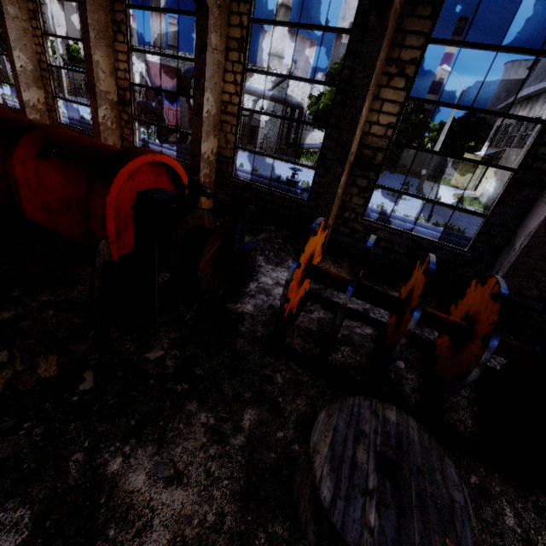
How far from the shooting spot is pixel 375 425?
3.11 m

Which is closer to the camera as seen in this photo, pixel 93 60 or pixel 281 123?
pixel 93 60

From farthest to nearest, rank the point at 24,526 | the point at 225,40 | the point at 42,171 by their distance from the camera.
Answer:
the point at 225,40 → the point at 42,171 → the point at 24,526

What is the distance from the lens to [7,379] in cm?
335

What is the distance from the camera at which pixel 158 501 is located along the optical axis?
2.74 metres

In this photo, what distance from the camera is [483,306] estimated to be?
13.0 feet

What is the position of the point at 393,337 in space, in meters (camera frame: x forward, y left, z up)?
(4.40, -1.95, -1.04)

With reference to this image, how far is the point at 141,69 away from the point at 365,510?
156 feet

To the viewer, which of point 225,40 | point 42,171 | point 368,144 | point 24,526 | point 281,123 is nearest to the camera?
point 24,526

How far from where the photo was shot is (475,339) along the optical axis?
3.79 metres

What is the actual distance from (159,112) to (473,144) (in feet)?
154

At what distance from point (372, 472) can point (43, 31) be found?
16616 mm

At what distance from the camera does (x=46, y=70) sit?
1095 cm

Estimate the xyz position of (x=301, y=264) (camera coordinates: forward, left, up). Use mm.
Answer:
(4516, -473, 148)

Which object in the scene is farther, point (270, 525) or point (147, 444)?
point (147, 444)

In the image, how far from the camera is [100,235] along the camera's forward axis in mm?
5520

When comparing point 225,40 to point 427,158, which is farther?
point 427,158

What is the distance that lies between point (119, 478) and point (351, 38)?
29.9 feet

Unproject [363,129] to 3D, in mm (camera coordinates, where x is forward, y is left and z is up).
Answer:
(7012, -2312, 3692)

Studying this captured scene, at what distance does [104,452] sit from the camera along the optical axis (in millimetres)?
3010

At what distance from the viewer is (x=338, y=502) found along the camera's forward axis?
94.4 inches

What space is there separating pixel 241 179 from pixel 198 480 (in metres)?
8.14

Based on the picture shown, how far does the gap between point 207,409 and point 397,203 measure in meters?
20.6
